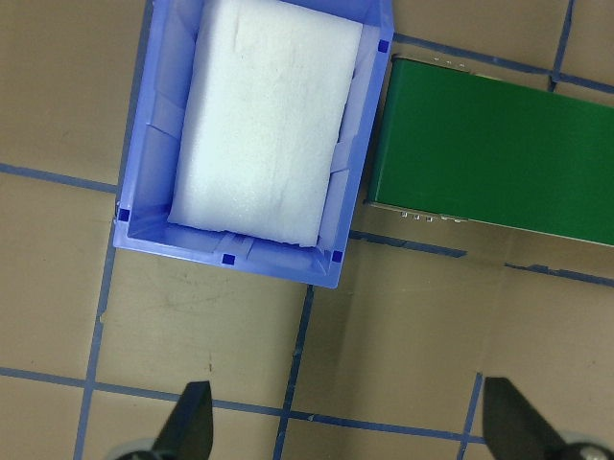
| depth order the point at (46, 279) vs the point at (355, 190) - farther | the point at (46, 279) |
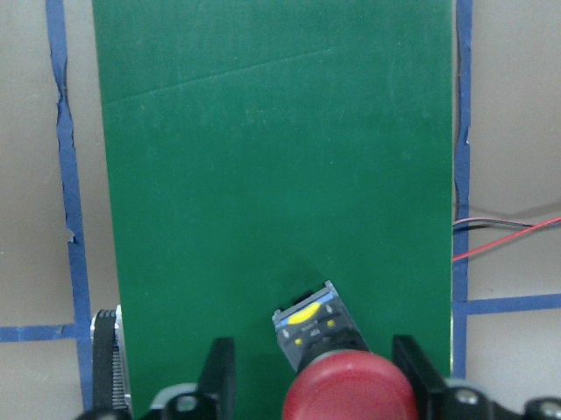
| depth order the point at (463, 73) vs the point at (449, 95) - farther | the point at (463, 73) |
